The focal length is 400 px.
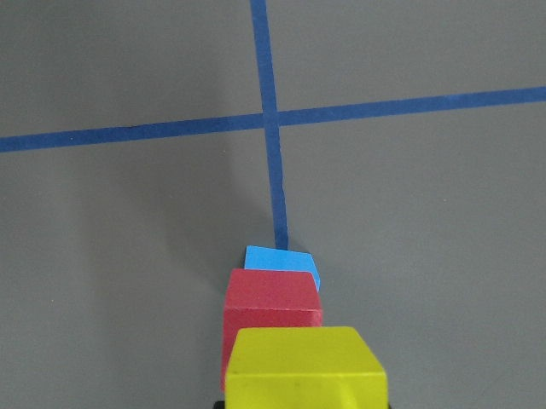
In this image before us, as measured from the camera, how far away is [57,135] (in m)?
0.27

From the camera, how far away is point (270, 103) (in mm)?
269

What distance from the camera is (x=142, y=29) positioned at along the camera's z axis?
10.07 inches

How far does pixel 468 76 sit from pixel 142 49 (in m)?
0.22

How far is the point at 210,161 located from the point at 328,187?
0.09 m

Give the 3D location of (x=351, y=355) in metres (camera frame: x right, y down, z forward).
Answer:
(0.028, 0.053, 0.140)

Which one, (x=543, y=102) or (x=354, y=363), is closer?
(x=354, y=363)

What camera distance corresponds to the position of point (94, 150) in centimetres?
27.2

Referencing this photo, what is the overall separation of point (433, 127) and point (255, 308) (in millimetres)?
179

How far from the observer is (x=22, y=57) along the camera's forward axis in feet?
0.84

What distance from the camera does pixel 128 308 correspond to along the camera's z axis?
0.981 feet

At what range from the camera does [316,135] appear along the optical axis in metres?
0.28

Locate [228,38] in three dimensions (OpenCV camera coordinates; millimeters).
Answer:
(-29, -110, 259)

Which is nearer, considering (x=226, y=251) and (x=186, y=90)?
(x=186, y=90)

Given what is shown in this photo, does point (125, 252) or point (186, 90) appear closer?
point (186, 90)

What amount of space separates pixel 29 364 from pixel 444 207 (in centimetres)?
33.8

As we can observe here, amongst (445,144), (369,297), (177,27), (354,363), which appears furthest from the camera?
(369,297)

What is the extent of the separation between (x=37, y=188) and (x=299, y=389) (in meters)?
0.24

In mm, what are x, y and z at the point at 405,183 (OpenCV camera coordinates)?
(95, -16, 284)

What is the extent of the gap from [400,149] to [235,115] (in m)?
0.12

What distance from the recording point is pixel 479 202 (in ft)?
0.95

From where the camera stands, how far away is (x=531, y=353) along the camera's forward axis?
319 mm

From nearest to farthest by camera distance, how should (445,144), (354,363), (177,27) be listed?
(354,363), (177,27), (445,144)
